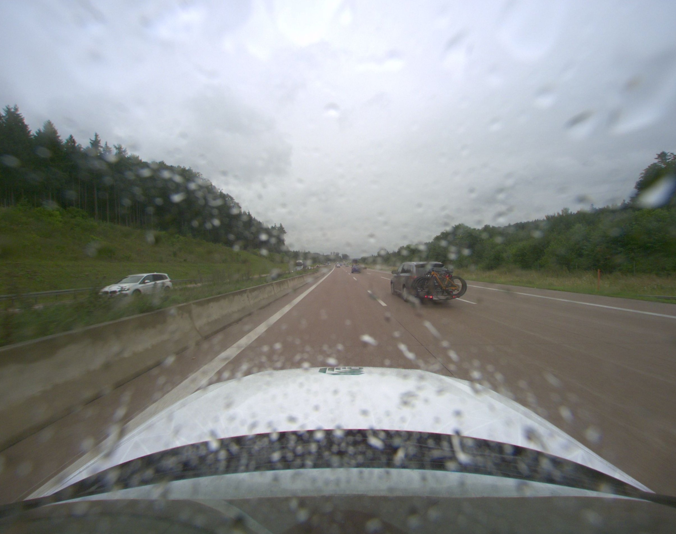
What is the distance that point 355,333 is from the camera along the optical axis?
6099 millimetres

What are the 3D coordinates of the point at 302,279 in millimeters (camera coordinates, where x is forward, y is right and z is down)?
(22087, -2886, 959)

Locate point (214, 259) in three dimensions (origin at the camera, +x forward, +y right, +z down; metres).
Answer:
(73.11, -33.18, -2.00)

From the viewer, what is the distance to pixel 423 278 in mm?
8891

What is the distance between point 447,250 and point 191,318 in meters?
70.9

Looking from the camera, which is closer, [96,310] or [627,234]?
[96,310]

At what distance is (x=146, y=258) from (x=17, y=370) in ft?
174

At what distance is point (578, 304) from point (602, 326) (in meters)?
4.24

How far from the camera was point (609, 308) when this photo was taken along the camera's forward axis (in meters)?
8.86

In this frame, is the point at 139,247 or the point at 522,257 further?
the point at 139,247

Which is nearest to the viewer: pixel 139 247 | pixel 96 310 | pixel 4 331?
pixel 4 331

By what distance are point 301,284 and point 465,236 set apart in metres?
61.4

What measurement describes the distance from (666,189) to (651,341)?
77.9 m

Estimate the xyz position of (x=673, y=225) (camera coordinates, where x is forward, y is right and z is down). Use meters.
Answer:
(21.67, 26.63, -3.25)

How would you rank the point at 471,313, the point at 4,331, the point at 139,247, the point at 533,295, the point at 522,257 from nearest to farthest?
1. the point at 4,331
2. the point at 471,313
3. the point at 533,295
4. the point at 522,257
5. the point at 139,247

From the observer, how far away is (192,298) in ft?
20.6

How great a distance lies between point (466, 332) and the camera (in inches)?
237

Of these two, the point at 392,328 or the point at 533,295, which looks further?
the point at 533,295

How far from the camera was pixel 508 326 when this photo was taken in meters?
6.50

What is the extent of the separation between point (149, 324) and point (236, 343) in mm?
1535

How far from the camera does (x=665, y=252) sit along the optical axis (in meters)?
21.8

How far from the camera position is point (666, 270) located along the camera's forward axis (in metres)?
21.9

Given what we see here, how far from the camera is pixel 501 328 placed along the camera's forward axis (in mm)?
6435
